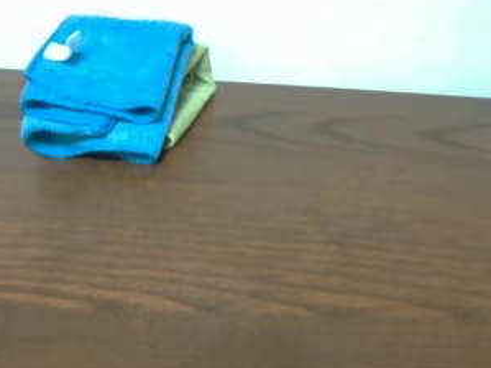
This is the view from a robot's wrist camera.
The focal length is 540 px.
> is the cloth at 100,102 thinner than 9 inches across
Yes or no?
yes
> distance camera the cloth at 100,102
Use inches.
17.0 inches
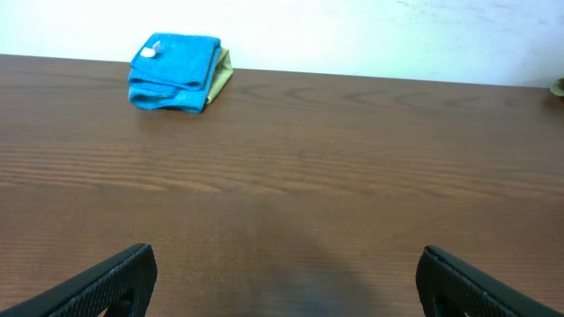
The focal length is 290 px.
> distance camera the cloth at 171,76
Use inches.
17.1 inches
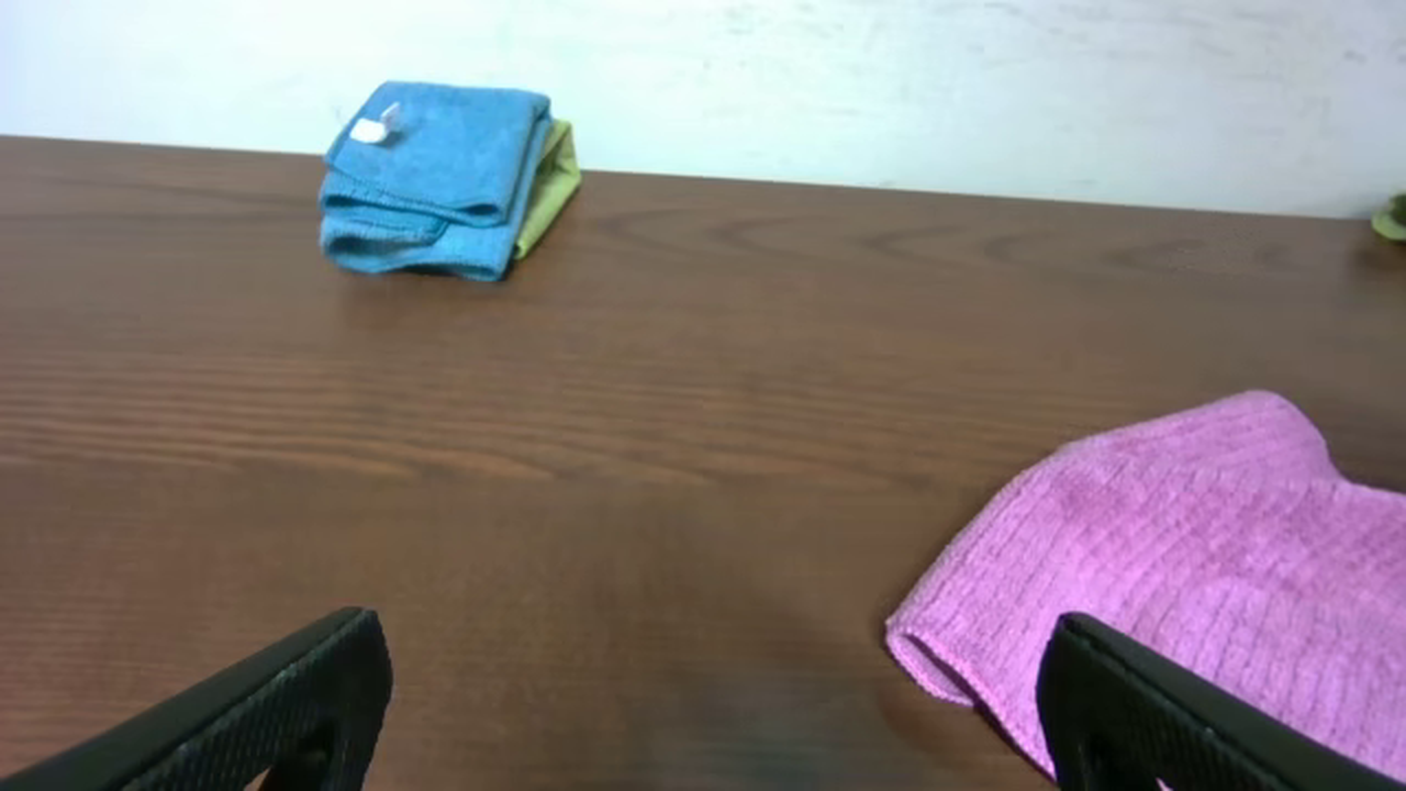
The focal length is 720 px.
> distance camera the cloth at 427,190
Use inches.
17.1 inches
